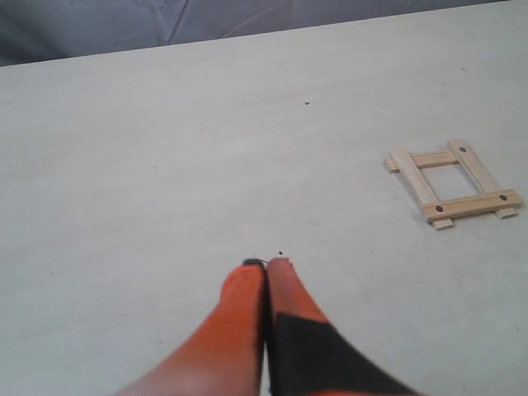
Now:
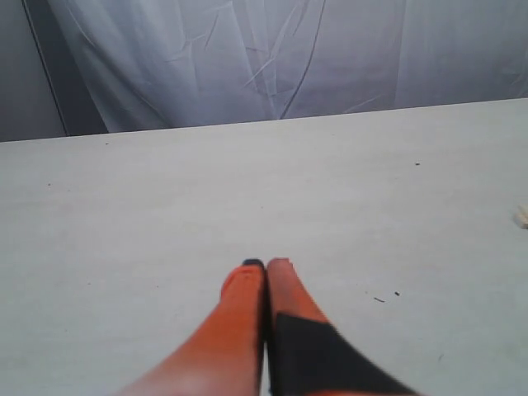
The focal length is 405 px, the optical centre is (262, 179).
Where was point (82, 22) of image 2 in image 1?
out of view
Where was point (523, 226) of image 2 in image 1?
[391, 171]
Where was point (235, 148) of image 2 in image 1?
[122, 89]
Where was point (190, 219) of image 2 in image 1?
[82, 189]
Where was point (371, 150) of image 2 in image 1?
[265, 87]
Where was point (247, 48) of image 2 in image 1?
out of view
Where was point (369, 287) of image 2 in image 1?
[259, 249]
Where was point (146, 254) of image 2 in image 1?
[38, 237]
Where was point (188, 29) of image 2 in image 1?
out of view
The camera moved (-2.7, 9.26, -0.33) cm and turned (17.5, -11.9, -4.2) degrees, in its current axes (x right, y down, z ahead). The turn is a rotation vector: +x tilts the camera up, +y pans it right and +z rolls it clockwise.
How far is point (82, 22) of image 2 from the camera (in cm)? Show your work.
In image 1: out of view, so can't triangulate
Depth ≈ 78.4 cm
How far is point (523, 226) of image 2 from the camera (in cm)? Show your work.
In image 1: (391, 171)
Lens distortion: small
Without the rotation = (391, 171) rotated by (-17.5, 11.9, 4.2) degrees = (497, 319)
Shift in y = 319 − 226 = 93 px
Pixels from centre = 319 − 179 = 140 px
Depth = (focal length × move down − pixels from centre × move ahead) ÷ shift = (405 × 9.26 − 140 × (-0.33)) ÷ 93 = (3750.3 − (-46.2)) ÷ 93 = 3796.5 ÷ 93 = 40.8 cm
